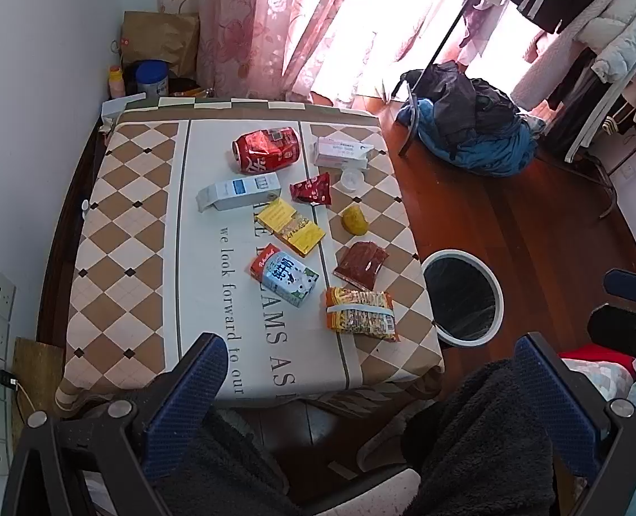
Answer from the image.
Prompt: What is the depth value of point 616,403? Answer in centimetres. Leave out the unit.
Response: 5.6

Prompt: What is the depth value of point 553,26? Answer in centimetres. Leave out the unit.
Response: 78.4

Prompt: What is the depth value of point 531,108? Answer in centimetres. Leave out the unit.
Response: 108.4

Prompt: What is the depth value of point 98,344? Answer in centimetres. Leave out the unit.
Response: 40.1

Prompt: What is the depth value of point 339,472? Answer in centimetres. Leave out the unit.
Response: 72.4

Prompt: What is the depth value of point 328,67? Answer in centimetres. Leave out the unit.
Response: 122.3

